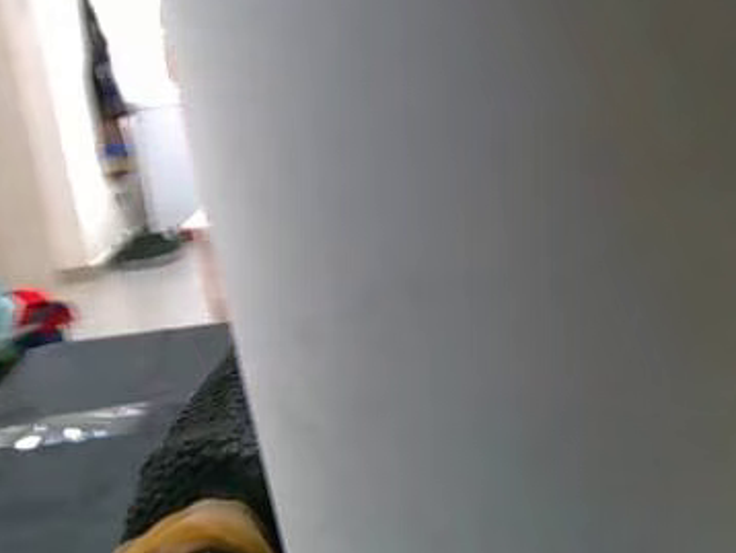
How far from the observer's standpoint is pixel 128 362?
86.3cm

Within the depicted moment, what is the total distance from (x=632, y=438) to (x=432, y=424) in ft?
0.043

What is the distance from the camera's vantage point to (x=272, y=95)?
0.166 ft

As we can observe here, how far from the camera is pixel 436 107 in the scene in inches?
1.81

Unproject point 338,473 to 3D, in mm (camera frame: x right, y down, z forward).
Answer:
(-2, 14, 62)

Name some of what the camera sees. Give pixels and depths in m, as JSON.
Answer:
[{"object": "white table leg", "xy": [582, 188], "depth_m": 0.046}]

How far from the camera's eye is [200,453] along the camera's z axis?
0.073 m

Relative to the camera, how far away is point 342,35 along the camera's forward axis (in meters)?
0.046

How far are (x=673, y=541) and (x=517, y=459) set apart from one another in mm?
14

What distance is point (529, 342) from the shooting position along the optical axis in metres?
0.052

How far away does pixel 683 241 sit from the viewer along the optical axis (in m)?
0.047

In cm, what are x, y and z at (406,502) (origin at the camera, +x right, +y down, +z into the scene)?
(0.3, 1.6, 6.1)

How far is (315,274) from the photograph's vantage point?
55 mm
